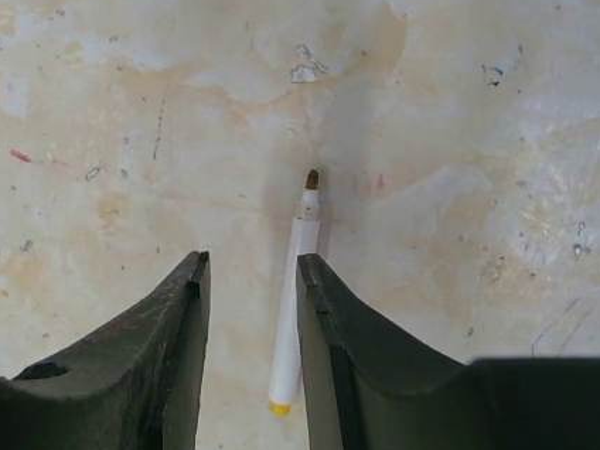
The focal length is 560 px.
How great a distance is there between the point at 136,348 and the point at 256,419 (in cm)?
13.8

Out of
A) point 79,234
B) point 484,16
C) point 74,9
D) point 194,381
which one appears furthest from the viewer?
point 79,234

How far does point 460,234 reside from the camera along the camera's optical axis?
18.1 centimetres

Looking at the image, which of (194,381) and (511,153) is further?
(511,153)

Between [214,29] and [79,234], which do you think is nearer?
[214,29]

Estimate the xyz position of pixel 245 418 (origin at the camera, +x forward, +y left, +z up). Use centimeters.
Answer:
(21.3, 2.1, -7.3)

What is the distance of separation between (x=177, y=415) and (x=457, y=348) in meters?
0.120

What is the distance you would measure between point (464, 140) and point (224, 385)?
12.3 cm

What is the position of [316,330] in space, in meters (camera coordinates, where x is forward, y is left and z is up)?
(0.104, -0.003, -0.019)

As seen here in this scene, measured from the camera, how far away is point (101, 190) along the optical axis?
0.200 meters

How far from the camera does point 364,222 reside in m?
0.186

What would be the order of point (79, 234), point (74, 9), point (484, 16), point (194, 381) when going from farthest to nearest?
point (79, 234) → point (74, 9) → point (484, 16) → point (194, 381)

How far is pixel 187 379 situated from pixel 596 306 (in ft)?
0.441

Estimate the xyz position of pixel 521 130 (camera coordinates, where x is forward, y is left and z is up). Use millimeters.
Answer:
(170, -67, 29)

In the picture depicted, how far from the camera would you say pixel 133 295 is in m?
0.208

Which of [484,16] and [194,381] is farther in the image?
[484,16]

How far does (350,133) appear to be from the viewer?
179mm

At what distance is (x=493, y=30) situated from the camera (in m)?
0.164

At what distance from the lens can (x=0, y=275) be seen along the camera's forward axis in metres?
0.217

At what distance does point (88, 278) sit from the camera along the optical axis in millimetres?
210

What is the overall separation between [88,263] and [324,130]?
10.4 cm

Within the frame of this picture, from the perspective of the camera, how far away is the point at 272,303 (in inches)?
7.83

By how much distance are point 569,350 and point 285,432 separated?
0.337ft
